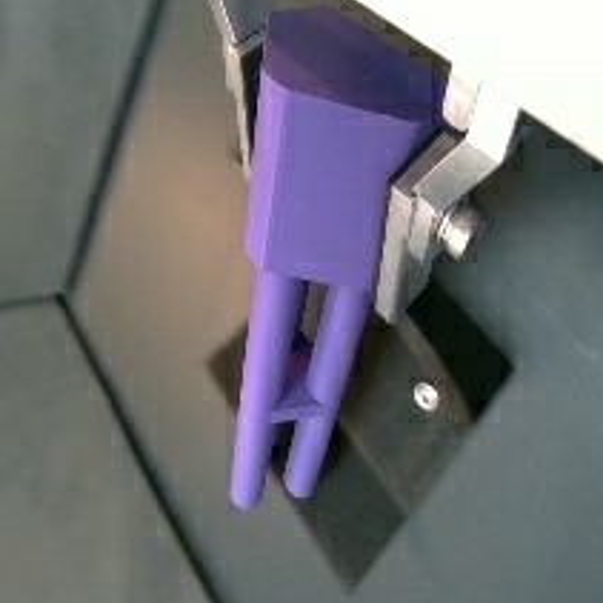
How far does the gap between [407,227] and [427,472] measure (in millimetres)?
135

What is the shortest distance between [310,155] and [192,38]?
0.716 feet

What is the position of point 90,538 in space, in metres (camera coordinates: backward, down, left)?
(-0.324, 0.130, 0.154)

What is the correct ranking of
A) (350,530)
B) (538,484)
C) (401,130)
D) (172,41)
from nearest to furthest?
(401,130)
(538,484)
(350,530)
(172,41)

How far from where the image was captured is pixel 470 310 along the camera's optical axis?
20.7 cm

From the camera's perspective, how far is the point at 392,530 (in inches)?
8.66

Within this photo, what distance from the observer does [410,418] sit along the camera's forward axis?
0.219 m

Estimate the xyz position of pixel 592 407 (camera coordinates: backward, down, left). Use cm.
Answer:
(-18.1, 3.3, -12.1)

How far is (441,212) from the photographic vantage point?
0.101 meters

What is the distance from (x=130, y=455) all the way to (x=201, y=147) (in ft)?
0.613

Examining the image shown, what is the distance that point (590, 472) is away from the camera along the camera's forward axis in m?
0.183

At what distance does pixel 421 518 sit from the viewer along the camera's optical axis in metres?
0.226

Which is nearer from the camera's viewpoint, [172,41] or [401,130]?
[401,130]

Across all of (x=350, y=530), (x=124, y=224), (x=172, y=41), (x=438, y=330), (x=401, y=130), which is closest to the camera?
(x=401, y=130)

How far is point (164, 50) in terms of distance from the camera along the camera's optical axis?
0.312 metres

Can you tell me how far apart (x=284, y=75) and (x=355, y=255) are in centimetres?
4.2

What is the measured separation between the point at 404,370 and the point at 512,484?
0.062 m

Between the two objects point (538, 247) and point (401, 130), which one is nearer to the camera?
point (401, 130)

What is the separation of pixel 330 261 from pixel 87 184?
0.293m

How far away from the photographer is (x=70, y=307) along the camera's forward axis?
1.312 ft

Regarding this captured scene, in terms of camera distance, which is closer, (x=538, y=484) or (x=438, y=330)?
(x=438, y=330)

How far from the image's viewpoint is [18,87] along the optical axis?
32.5 centimetres

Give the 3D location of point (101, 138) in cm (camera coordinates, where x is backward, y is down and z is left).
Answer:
(-34.2, -9.3, 15.2)
